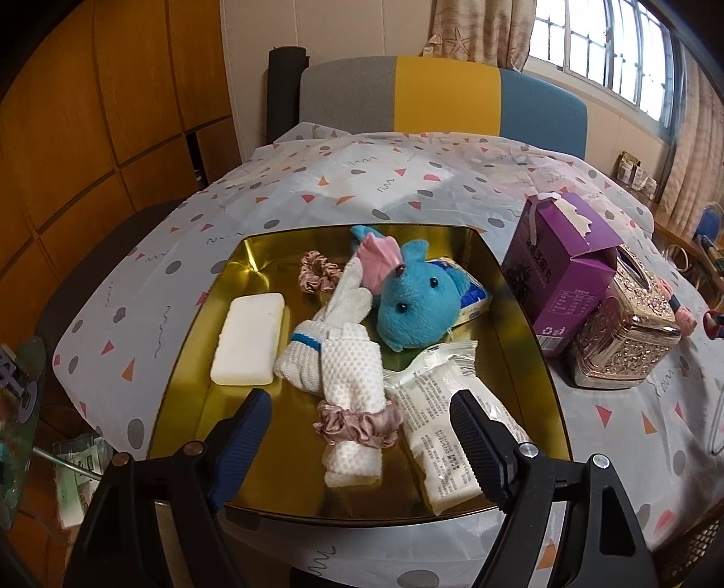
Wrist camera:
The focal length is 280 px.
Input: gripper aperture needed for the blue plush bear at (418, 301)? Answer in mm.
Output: About 67 millimetres.
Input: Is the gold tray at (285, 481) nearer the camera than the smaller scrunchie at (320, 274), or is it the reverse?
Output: The gold tray is nearer the lens.
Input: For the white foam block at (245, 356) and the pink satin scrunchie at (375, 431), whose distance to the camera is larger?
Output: the white foam block
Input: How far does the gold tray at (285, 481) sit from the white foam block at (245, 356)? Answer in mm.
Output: They're about 111 millimetres apart.
